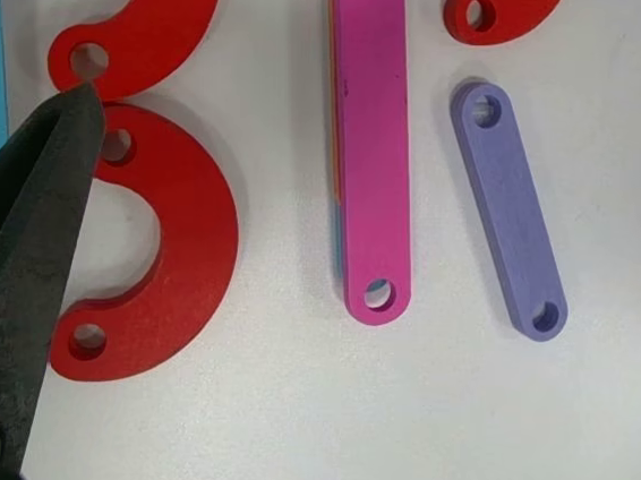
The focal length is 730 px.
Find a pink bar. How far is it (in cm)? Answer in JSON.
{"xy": [368, 31], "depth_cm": 20.3}
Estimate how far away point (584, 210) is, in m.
0.24
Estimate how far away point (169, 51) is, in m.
0.18
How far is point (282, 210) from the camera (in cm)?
20.7
